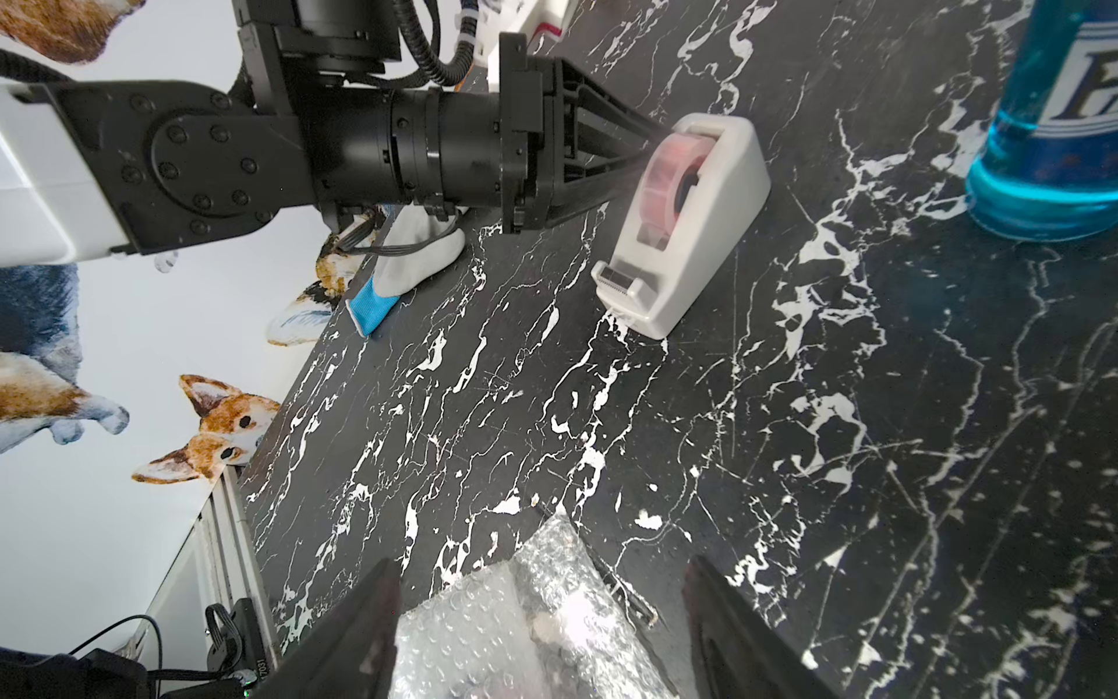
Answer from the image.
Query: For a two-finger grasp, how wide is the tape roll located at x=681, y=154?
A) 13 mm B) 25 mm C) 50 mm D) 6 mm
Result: B
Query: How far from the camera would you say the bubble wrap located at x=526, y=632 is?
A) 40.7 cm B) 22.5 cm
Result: B
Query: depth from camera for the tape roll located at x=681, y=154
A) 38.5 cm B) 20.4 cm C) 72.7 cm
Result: B
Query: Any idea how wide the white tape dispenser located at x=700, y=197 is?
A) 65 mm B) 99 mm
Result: A
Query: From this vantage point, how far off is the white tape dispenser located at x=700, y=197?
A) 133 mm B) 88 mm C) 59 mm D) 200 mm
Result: D
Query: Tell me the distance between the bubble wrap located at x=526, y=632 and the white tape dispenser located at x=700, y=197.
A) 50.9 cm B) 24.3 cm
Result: B
